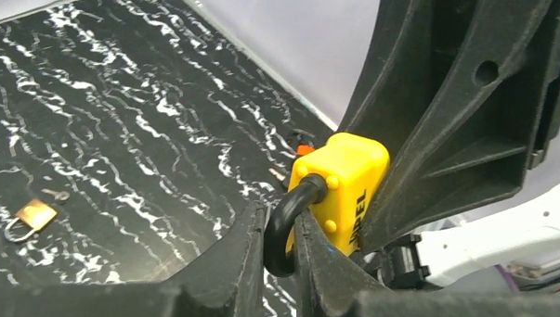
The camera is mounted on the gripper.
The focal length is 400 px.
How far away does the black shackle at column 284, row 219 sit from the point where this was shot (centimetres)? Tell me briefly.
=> Estimated at 12.8cm.
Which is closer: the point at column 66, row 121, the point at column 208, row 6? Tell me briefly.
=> The point at column 66, row 121 is closer.
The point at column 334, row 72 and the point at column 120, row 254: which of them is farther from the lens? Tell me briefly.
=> I'd go with the point at column 334, row 72.
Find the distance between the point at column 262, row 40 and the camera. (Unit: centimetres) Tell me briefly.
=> I'd estimate 87.3cm.
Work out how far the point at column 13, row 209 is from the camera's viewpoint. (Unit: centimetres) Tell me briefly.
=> Somewhere near 51.9cm.
